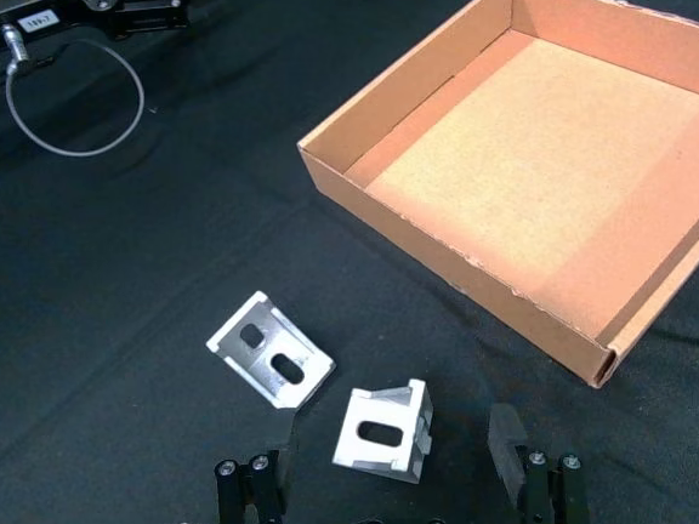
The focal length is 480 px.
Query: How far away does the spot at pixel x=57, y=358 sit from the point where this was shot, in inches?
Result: 11.2in
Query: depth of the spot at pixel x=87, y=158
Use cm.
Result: 38.4cm
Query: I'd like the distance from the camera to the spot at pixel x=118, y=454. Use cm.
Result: 24.5cm
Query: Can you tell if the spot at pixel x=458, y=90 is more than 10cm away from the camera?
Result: Yes
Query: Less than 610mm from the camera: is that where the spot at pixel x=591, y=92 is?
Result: Yes
